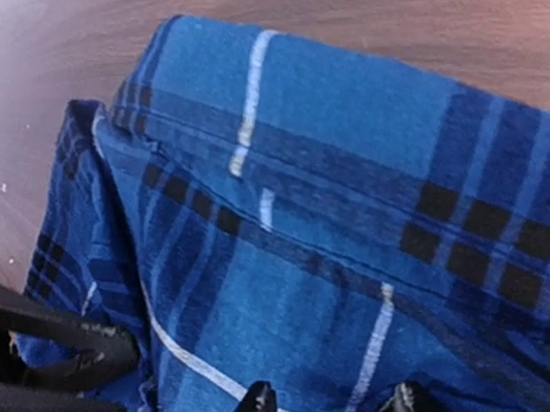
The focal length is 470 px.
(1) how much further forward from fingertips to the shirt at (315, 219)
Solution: 1.0 in
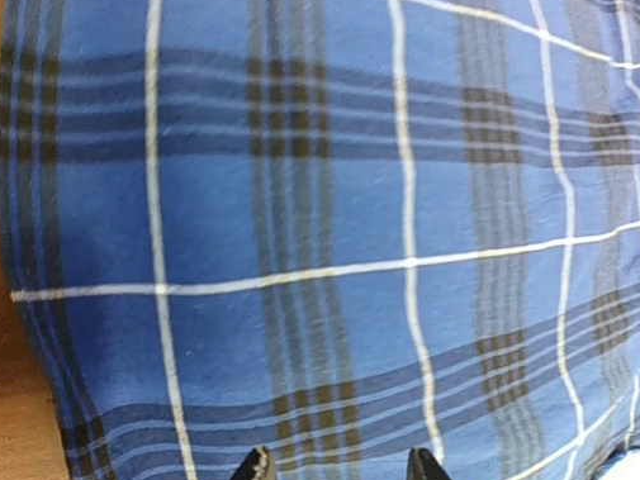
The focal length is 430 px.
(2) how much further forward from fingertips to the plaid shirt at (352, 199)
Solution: 3.8 in
